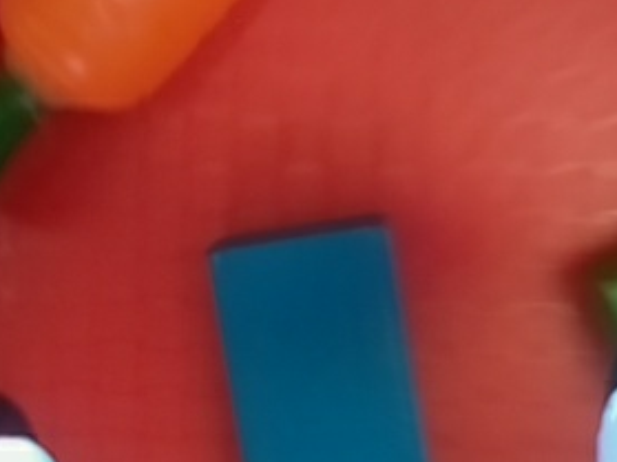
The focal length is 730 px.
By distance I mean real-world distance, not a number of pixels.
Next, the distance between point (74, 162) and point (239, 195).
Approx. 3.1 cm.
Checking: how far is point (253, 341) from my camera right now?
Approx. 12.4 cm.
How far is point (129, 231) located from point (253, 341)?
Approx. 3.1 cm.
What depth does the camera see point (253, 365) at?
Approx. 12.5 cm.
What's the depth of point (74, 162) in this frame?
Approx. 13.3 cm.
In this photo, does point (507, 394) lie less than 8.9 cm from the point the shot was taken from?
No.
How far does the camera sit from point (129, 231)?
Approx. 13.4 cm.
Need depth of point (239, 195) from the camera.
Approx. 13.2 cm.
